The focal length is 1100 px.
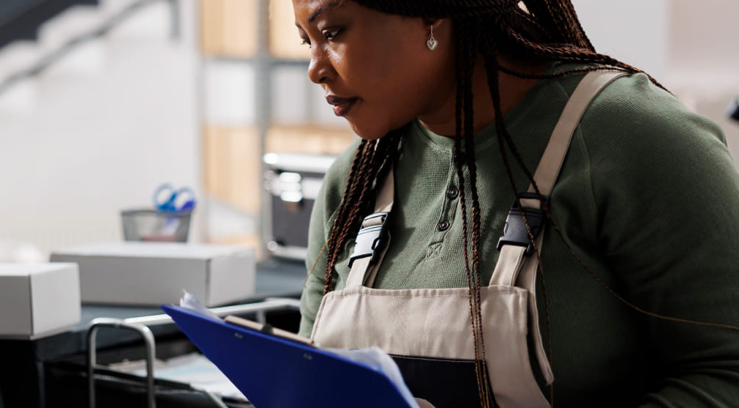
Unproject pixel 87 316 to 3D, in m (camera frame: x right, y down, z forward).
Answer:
(-0.43, 0.17, 1.66)

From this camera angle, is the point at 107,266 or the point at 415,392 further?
the point at 107,266

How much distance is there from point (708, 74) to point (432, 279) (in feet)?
8.03

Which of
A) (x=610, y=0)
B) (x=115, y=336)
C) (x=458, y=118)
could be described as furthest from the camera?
(x=610, y=0)

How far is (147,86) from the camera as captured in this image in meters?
6.69

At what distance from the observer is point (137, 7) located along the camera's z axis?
6.83m

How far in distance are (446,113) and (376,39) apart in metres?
0.14

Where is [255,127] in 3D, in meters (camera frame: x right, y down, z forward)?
(-0.45, -0.30, 4.33)

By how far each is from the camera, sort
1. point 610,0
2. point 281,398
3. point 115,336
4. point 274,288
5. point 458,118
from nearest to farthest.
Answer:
point 281,398 → point 458,118 → point 115,336 → point 274,288 → point 610,0

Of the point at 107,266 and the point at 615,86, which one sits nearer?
the point at 615,86

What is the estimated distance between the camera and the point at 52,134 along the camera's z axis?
6453 mm

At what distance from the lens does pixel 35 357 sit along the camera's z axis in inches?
57.1

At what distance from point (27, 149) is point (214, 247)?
4873 mm

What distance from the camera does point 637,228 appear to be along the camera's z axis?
1.02 m

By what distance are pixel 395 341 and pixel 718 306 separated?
0.31 meters

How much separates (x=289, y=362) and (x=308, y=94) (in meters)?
3.21

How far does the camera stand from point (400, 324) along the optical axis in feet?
3.67

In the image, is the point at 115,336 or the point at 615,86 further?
the point at 115,336

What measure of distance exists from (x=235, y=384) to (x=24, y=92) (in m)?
5.81

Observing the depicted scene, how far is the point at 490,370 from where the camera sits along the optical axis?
107 cm

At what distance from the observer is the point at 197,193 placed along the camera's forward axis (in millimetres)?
6247

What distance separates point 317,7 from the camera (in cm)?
108

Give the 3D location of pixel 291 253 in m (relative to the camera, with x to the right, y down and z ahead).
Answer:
(-0.18, 0.11, 2.49)
